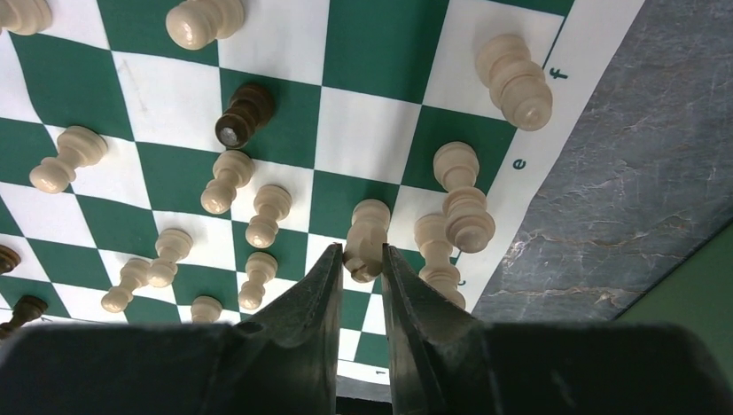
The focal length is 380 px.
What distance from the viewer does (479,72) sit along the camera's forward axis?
5.07 inches

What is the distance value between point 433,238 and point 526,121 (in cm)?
7.5

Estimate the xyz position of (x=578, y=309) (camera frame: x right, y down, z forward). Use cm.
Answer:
(11.7, 5.7, 21.0)

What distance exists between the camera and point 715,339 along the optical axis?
156 millimetres

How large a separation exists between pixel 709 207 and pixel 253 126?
7.47 inches

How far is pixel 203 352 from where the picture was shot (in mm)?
33

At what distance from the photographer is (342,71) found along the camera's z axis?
13.4 centimetres

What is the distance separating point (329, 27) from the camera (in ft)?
0.410

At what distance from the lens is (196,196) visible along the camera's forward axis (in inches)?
6.84

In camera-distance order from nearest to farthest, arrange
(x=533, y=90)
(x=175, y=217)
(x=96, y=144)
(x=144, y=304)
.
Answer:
(x=533, y=90), (x=96, y=144), (x=175, y=217), (x=144, y=304)

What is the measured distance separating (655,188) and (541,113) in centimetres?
9.9

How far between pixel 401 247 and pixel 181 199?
0.347 ft

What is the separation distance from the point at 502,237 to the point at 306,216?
0.091 metres

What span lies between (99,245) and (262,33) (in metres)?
0.150

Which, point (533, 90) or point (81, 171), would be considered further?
point (81, 171)

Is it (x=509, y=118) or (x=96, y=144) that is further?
(x=96, y=144)

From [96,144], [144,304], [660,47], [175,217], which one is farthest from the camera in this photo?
[144,304]

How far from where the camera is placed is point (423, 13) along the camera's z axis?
12.1 cm

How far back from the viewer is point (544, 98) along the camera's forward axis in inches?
3.77

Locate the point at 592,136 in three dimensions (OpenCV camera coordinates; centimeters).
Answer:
(8.6, -2.7, 14.5)

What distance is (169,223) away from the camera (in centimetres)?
18.5

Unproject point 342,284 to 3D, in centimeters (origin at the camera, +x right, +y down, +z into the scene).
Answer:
(-0.8, 2.7, 13.3)

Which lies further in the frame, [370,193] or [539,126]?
[370,193]
